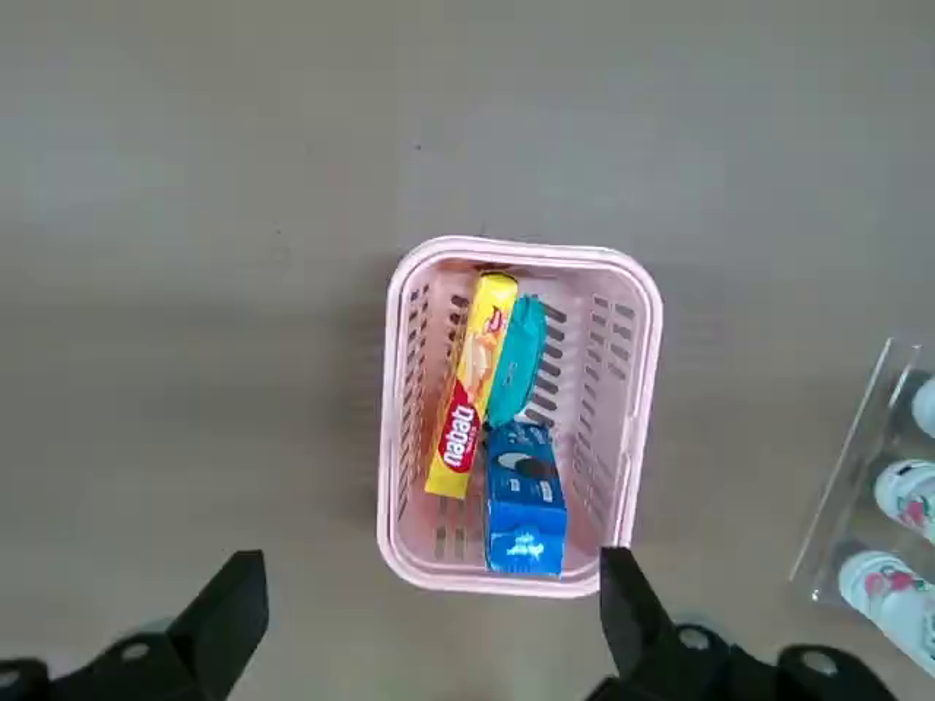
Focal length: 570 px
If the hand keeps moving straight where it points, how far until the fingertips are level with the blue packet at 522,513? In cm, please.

24.8 cm.

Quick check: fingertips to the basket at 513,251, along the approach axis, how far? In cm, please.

25.6 cm.

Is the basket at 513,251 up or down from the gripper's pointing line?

Up.

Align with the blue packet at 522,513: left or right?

Right.

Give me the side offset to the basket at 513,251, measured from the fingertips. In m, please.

Right by 0.038 m.

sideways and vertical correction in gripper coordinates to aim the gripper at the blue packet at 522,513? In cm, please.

Right by 4.6 cm / down by 9.2 cm.

